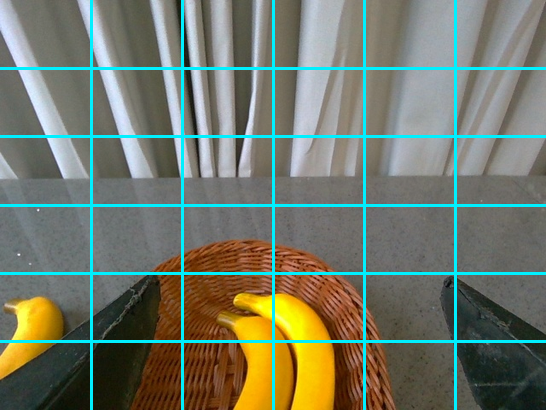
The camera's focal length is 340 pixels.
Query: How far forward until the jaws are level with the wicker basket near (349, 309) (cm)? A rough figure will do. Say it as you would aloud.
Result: Fifteen centimetres.
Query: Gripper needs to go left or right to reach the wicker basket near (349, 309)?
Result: Right.
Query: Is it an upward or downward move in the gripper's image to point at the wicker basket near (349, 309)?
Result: Down.
